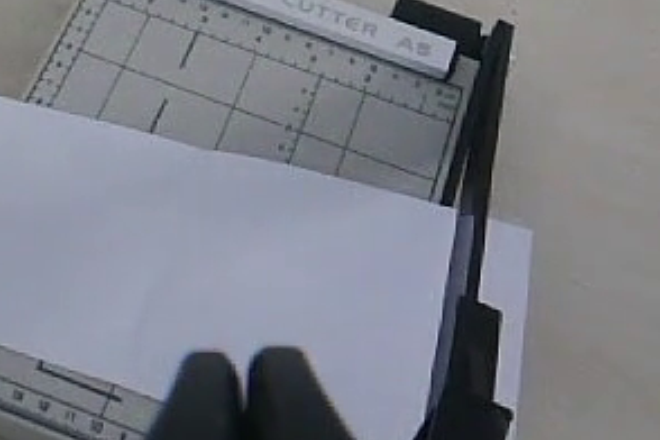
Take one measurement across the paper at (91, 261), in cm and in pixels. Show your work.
Real size ≈ 10.0 cm
Edges: (65, 364), (125, 129)
Apparent size = √((125 - 65)² + (364 - 129)²) = 243 px
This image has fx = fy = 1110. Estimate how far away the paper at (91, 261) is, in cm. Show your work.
Depth = focal length · real size / apparent size = 1110 · 10.0 / 243 = 45.7 cm
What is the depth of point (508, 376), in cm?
46.2
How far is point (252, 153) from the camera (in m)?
0.461
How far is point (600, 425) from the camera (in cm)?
45.9
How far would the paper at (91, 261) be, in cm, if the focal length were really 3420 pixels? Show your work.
Depth = focal length · real size / apparent size = 3420 · 10.0 / 243 = 140.7 cm
